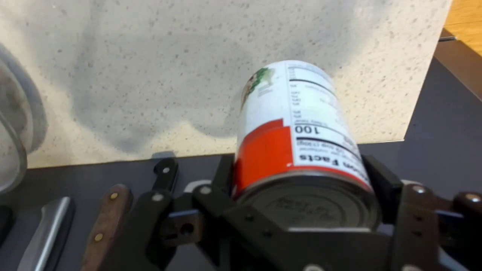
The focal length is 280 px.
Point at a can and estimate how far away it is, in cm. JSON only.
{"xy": [302, 181], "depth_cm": 12.5}
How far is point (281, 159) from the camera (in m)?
0.13
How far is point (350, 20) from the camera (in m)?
0.22
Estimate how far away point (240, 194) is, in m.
0.13
